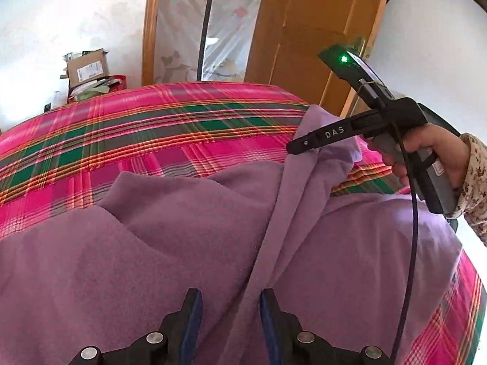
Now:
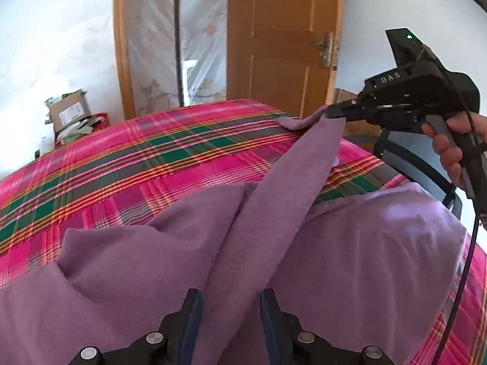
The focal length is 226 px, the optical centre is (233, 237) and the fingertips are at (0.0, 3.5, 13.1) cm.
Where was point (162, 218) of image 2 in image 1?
[220, 177]
